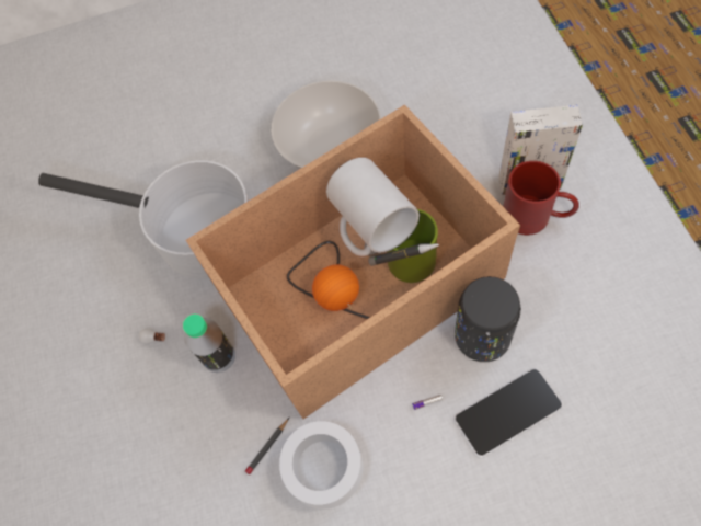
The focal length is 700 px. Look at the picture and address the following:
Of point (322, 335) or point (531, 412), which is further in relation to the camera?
point (322, 335)

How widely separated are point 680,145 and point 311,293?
53.02 inches

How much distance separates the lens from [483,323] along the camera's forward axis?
924 mm

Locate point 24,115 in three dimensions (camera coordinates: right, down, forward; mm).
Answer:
(-617, -279, 1326)

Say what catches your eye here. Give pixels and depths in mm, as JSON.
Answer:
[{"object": "bowl", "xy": [321, 119], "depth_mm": 1252}, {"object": "pencil", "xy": [265, 448], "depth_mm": 1000}, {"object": "pot", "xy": [172, 206], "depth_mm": 1187}, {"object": "box", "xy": [541, 139], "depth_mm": 1027}]

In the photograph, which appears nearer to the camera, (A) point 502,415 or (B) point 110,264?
(A) point 502,415

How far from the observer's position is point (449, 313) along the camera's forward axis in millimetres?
1060

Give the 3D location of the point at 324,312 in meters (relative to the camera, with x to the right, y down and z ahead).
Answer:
(-0.040, 0.078, 1.092)

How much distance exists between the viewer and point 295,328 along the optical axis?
1.08 m

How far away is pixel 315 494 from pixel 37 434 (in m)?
0.44

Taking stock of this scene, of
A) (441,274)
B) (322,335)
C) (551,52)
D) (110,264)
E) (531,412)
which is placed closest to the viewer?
(441,274)

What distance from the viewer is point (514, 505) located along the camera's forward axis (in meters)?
0.95

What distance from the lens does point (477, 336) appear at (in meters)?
0.95

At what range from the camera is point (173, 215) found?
1.19 m

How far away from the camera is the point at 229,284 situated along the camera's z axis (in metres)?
1.12

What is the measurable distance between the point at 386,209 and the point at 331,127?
35.3 cm

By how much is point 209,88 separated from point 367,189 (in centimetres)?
50.3

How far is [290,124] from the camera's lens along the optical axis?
1229 millimetres
